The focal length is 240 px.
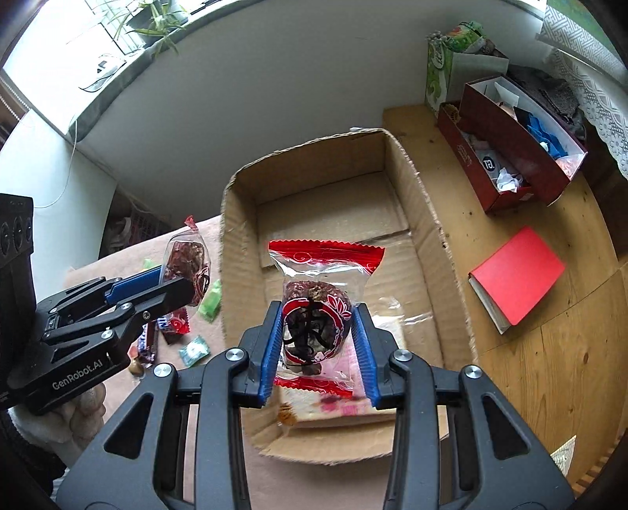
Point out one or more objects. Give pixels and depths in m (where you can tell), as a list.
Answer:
- matching red-edged packet (318, 325): 0.108 m
- green bag (441, 71): 0.433 m
- red book (518, 275): 0.359 m
- pink-printed pack (345, 404): 0.155 m
- dark red box (522, 157)

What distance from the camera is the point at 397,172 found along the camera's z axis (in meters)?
0.217

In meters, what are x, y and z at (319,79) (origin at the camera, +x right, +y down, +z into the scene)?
(0.011, -0.446, 0.529)

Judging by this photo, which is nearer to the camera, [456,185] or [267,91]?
[456,185]

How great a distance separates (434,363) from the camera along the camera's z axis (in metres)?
0.175

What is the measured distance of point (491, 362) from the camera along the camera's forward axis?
352mm

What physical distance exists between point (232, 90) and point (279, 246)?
0.603 metres

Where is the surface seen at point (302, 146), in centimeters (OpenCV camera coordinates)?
(-1.3, -9.8, 21.9)

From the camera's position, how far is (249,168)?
229 mm

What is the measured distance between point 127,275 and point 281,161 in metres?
0.317

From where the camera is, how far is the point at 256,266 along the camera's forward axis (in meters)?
0.244

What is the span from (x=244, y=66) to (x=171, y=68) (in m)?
0.190

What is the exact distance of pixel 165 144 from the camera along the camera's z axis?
0.614 m

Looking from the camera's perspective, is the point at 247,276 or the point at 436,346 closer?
the point at 436,346

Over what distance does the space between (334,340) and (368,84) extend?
0.687m

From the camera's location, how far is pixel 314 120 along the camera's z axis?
66.5 centimetres

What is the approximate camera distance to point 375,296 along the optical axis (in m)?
0.214

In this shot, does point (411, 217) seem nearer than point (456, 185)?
Yes
